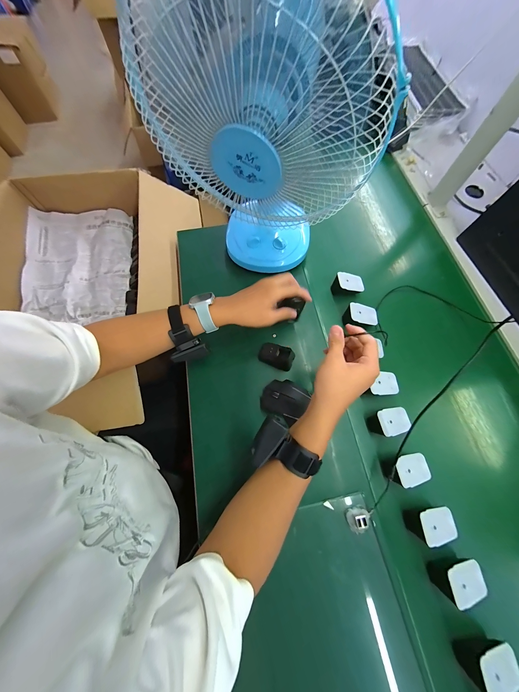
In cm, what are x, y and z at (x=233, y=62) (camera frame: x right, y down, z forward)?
(-3.2, -34.0, 27.2)

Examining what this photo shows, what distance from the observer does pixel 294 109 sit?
0.297 meters

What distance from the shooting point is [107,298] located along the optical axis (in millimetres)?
631

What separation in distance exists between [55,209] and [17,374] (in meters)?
0.746

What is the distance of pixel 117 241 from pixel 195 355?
0.541 metres

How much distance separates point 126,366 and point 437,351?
68.9 centimetres

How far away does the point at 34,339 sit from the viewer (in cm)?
28.2

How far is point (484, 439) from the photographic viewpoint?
1.386 feet

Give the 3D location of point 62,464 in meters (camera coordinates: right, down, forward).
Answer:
(-0.213, 0.128, 0.245)

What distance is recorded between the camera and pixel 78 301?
623 millimetres

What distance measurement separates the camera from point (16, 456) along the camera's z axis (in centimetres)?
20.4

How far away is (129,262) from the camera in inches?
27.00

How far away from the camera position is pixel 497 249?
509 millimetres

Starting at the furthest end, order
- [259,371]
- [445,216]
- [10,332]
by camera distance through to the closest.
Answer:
1. [445,216]
2. [259,371]
3. [10,332]

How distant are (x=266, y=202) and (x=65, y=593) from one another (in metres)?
0.571

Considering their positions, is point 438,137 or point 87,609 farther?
point 438,137

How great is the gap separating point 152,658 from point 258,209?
605mm

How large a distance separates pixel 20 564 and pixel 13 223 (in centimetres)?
88.7

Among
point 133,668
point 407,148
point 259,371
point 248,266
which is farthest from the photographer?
point 407,148

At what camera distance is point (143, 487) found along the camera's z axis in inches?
15.26

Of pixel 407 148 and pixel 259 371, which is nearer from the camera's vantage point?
pixel 259 371

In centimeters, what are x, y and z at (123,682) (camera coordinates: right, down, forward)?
(-9.5, 23.4, 15.7)

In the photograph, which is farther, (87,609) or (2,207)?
(2,207)
